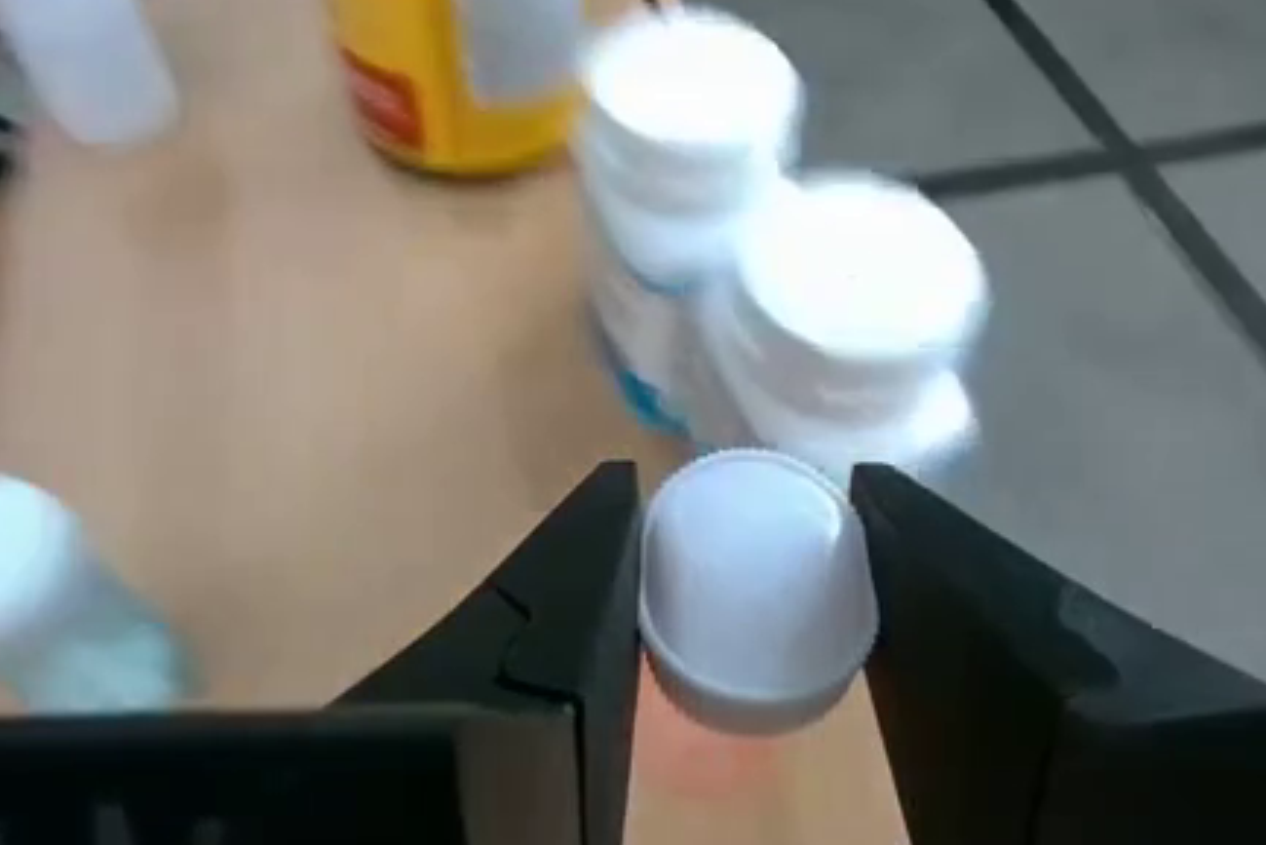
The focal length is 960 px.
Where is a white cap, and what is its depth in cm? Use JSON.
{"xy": [761, 600], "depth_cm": 9.4}
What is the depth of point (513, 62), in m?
0.258
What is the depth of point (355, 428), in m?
0.234
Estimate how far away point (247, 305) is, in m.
0.257
